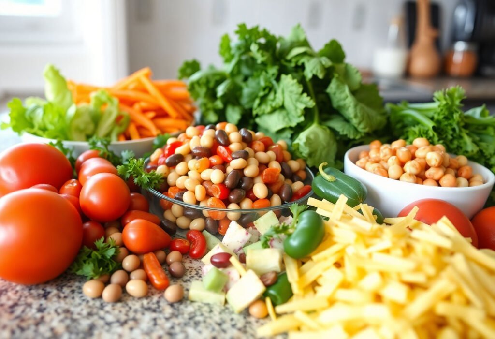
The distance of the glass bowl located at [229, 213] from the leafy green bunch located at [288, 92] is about 8.1 inches.
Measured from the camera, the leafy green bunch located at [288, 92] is 29.0 inches away.
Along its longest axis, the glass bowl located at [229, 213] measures 6.0 inches.
